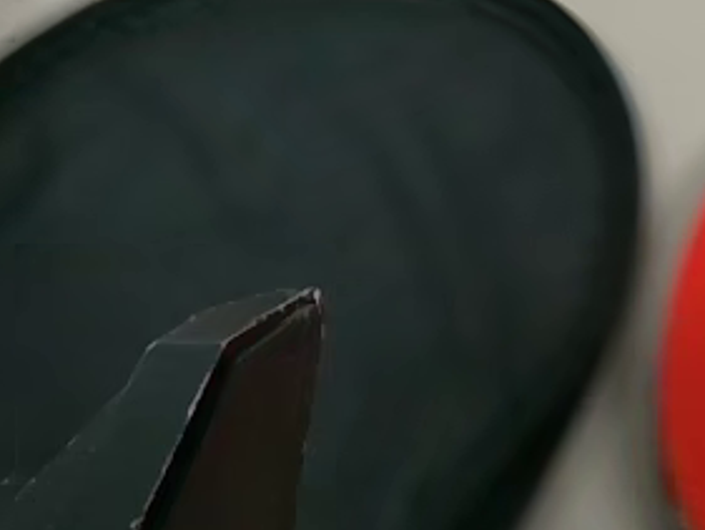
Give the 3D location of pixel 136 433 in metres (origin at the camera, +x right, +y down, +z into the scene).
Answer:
(-0.015, 0.012, 0.072)

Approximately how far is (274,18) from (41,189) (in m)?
0.077

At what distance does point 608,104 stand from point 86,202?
130 millimetres

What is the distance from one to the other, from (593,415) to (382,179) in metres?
0.077

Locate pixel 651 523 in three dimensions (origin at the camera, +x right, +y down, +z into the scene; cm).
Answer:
(5.6, 4.8, 18.2)

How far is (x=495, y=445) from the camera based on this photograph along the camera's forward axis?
0.187 metres

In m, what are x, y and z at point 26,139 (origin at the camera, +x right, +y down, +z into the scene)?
(-0.084, -0.033, 0.267)

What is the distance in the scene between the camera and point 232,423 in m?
0.078

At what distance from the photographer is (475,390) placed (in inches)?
7.76

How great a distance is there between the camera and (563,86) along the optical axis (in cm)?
24.3

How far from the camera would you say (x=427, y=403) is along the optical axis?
0.199 m

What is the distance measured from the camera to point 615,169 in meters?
0.223

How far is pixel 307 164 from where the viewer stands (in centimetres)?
24.6

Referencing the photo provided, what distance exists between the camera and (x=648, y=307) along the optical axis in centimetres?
21.1

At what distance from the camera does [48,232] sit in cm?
24.8

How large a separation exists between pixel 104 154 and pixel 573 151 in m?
0.119

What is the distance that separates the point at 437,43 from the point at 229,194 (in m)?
0.069

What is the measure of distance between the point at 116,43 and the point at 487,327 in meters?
0.142
